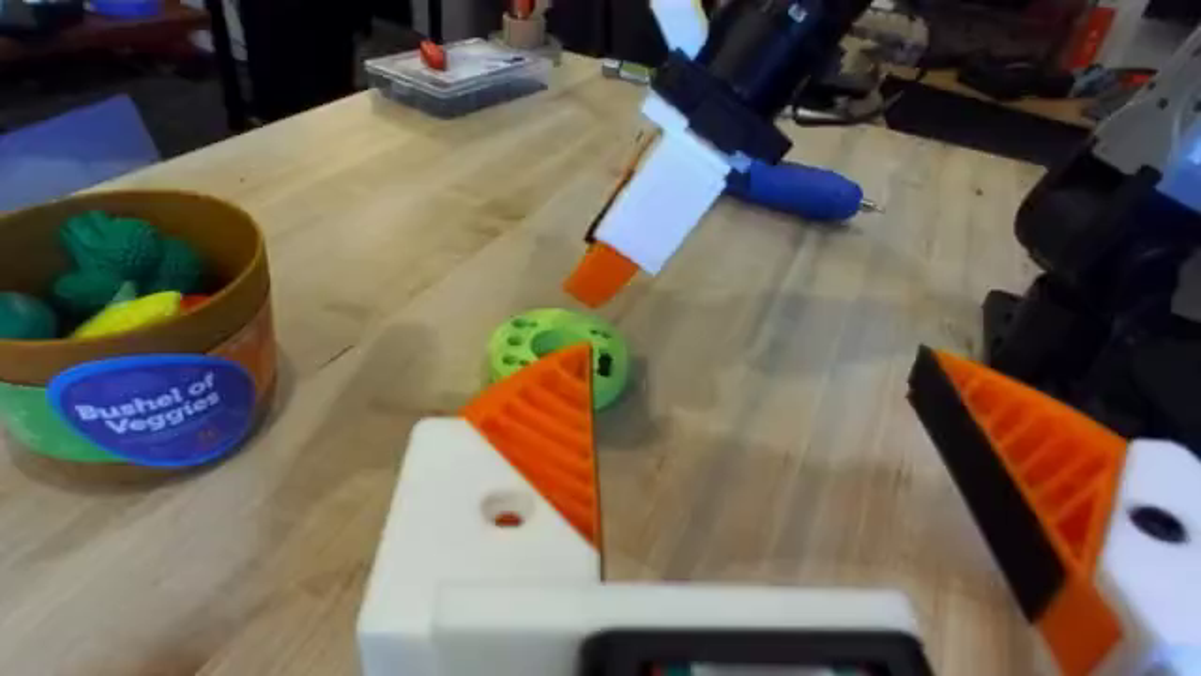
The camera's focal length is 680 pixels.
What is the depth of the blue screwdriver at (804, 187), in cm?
61.1
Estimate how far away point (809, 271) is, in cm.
57.8
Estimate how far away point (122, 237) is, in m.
0.34
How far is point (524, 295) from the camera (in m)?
0.50
